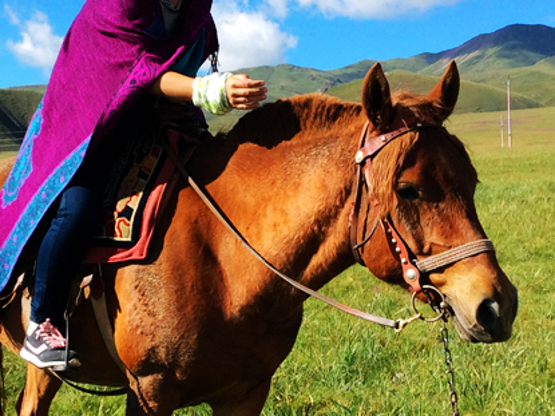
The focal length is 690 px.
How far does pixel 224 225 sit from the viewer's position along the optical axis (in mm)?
3105

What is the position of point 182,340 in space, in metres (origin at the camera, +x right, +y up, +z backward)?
(-0.42, -0.58, -2.97)

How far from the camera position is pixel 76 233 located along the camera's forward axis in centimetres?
310

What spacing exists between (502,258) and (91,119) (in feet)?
29.3

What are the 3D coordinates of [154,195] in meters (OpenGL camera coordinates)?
(-0.57, 0.05, -3.15)

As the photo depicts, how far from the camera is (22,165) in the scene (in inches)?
139

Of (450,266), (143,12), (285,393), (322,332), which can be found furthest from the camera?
(322,332)

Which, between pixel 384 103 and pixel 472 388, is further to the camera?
pixel 472 388

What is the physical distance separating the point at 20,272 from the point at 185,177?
3.15 ft

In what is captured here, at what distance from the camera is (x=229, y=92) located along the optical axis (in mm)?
2756

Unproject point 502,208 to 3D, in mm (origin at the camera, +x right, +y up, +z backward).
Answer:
(4844, -58, -16214)

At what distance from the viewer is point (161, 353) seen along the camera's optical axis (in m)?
2.98

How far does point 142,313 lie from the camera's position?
9.91ft

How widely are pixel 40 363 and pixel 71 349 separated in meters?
0.18

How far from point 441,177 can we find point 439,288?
42 centimetres

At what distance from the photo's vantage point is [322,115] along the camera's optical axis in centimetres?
309

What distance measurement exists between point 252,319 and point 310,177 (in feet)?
2.17

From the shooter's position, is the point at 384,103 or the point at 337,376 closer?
the point at 384,103

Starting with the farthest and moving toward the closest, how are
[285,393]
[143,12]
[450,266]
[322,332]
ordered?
1. [322,332]
2. [285,393]
3. [143,12]
4. [450,266]

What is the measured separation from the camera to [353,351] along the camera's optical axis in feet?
21.0

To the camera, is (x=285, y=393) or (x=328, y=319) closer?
(x=285, y=393)

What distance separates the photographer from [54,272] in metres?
3.10

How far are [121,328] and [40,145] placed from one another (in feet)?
3.48
